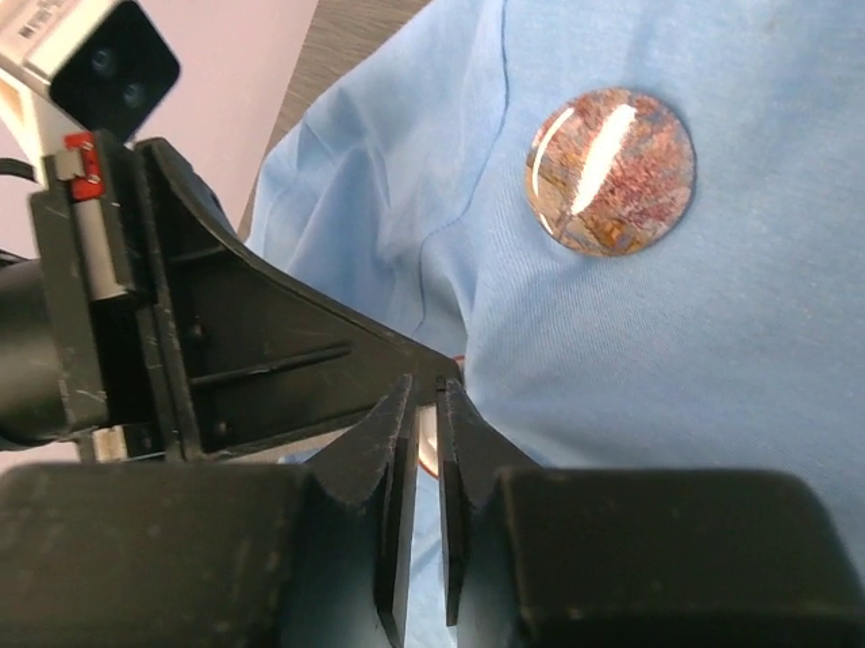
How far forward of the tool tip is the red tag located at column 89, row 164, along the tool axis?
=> About 1.6 inches.
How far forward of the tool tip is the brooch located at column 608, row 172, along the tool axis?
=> About 1.8 inches.
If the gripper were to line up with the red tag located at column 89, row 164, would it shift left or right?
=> Left, that's it.
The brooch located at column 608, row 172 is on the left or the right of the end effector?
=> Right for the brooch located at column 608, row 172.
